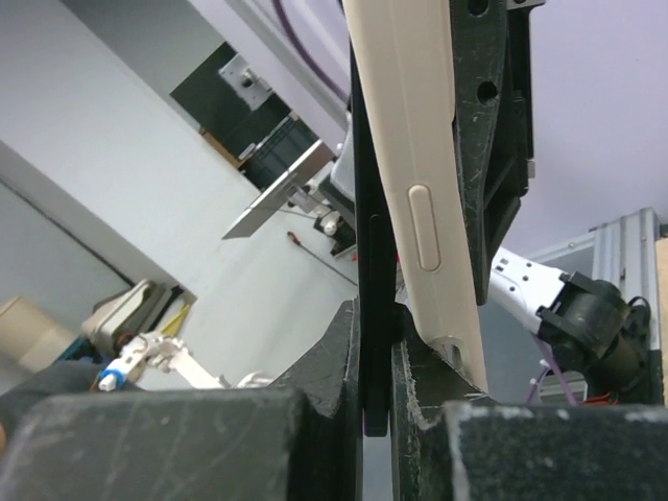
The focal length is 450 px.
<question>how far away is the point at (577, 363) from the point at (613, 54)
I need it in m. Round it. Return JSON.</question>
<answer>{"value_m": 0.39}</answer>
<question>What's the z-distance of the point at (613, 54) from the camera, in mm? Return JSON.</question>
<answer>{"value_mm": 538}</answer>
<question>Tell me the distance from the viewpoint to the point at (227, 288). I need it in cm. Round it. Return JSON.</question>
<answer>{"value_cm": 277}</answer>
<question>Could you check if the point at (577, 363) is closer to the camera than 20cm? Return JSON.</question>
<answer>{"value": false}</answer>
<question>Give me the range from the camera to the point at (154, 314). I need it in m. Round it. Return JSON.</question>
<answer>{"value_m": 2.47}</answer>
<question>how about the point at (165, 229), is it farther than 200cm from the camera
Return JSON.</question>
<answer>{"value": true}</answer>
